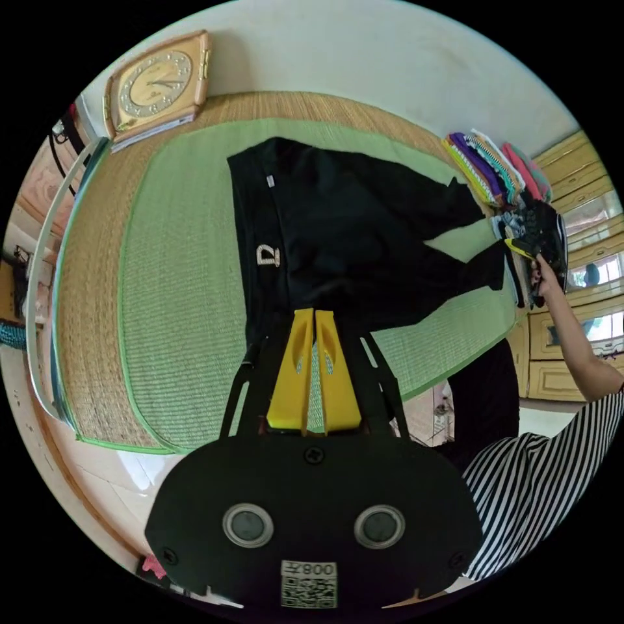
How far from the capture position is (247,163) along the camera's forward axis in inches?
10.31

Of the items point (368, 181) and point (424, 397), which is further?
point (424, 397)

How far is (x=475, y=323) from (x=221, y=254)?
564 millimetres

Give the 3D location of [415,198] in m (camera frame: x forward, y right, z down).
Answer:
(0.347, 0.239, -0.287)

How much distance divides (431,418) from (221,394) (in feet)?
4.083

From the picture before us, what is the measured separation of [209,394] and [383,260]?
0.350 metres

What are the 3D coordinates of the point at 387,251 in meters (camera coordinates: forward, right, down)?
(0.302, 0.128, -0.120)

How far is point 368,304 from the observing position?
27.8 cm

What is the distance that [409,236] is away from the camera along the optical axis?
31.6 centimetres

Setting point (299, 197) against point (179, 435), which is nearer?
point (179, 435)

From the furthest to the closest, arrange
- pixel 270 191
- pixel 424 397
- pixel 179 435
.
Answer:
1. pixel 424 397
2. pixel 270 191
3. pixel 179 435

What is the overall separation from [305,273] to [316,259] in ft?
0.102

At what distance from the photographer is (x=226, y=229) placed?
25.5cm

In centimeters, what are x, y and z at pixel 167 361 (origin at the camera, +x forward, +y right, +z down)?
(21.2, -21.8, 6.4)

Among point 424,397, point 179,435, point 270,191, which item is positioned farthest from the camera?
point 424,397

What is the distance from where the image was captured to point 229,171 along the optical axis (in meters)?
0.261

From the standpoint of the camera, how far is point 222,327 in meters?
0.239

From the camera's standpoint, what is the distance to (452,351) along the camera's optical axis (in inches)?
12.48

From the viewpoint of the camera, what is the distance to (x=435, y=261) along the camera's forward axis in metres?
0.328

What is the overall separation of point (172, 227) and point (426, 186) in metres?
0.601

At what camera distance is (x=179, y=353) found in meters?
0.219

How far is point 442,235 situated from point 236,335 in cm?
49.4
